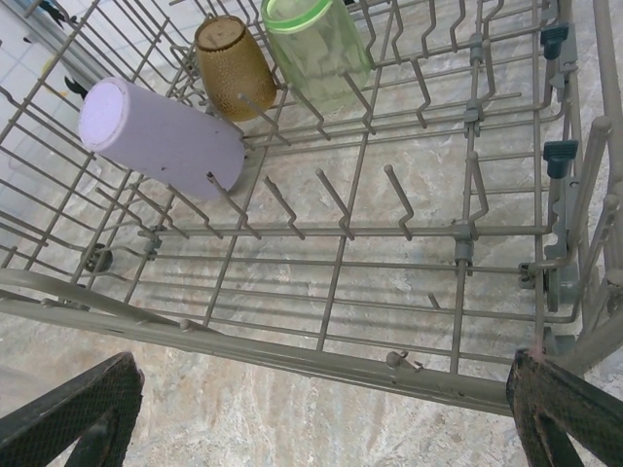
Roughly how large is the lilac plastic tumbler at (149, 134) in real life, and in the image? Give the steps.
Real size ≈ 14.4 cm
Edge pixels: (83, 106), (239, 172)
Size in pixels = √((239 - 83)² + (172 - 106)²) = 169 px
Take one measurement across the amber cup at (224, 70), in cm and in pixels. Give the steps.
Real size ≈ 6.2 cm
Edge pixels: (202, 79), (262, 56)
Size in pixels = √((262 - 202)² + (79 - 56)²) = 64 px
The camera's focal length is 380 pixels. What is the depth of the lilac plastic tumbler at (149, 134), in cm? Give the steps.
Distance from the camera = focal length × real size / size in pixels = 380 × 14.4 / 169 = 32.4 cm
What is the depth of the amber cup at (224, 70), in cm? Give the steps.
Distance from the camera = focal length × real size / size in pixels = 380 × 6.2 / 64 = 36.8 cm
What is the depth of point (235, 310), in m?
0.350
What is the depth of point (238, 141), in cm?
38.5
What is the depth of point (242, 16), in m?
0.583
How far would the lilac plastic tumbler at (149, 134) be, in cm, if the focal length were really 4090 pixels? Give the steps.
Distance from the camera = focal length × real size / size in pixels = 4090 × 14.4 / 169 = 348.5 cm
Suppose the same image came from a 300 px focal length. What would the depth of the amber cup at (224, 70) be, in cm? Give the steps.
Distance from the camera = focal length × real size / size in pixels = 300 × 6.2 / 64 = 29.1 cm
